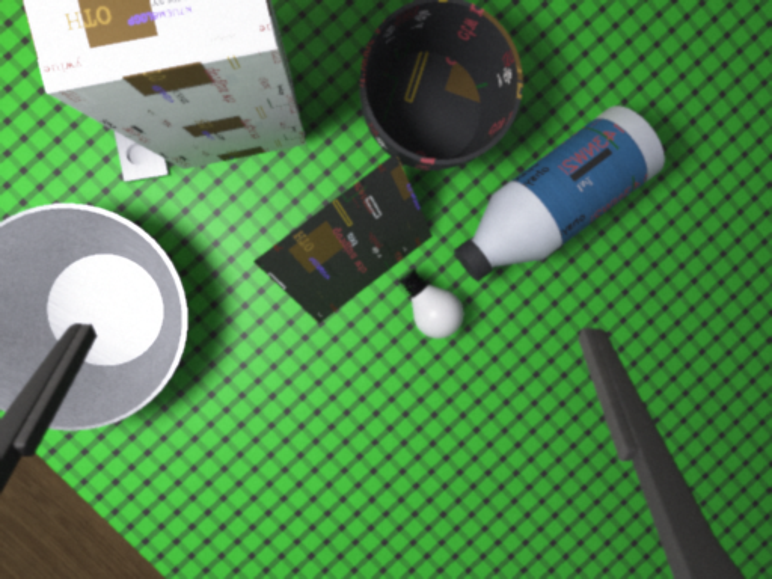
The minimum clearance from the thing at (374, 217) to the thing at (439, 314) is 14 millimeters.
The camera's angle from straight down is 6°.
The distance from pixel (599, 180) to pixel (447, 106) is 128 millimeters.
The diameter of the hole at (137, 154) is 16 millimeters.
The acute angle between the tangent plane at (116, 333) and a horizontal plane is 0°.
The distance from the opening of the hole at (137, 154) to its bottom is 7 millimeters.
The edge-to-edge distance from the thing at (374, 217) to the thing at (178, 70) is 53 millimeters.
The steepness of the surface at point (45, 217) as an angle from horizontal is 70°.
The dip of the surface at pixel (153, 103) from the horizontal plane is 90°.
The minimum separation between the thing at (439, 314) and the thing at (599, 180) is 18 millimeters.
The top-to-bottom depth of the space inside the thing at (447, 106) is 67 millimeters.
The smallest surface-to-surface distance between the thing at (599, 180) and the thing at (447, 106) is 31 millimeters.
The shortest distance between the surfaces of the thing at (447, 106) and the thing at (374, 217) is 4 millimeters.
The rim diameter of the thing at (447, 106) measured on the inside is 101 millimeters.
